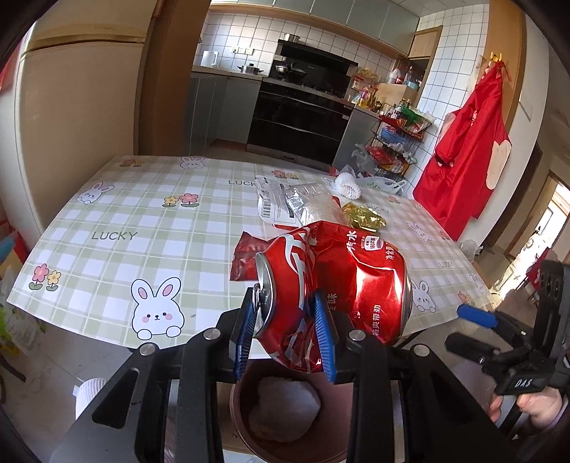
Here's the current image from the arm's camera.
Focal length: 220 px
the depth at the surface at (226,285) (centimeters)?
29.9 cm, roughly.
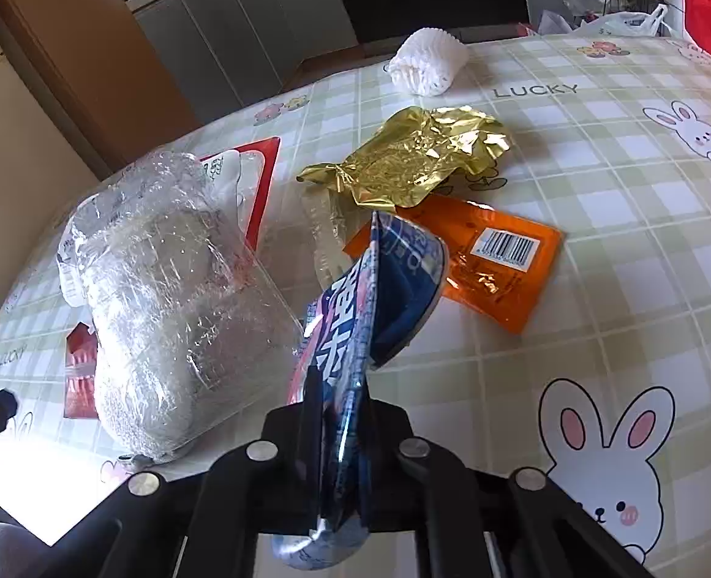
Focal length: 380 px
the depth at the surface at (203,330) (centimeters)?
17.4 cm, roughly.
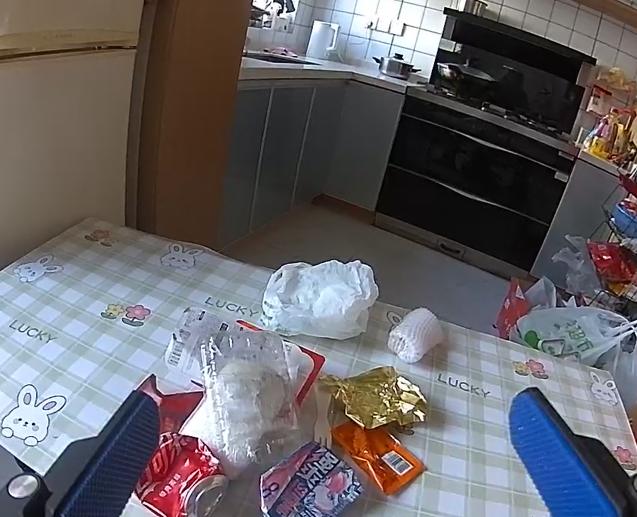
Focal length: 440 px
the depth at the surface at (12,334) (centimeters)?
55.3 cm, roughly.
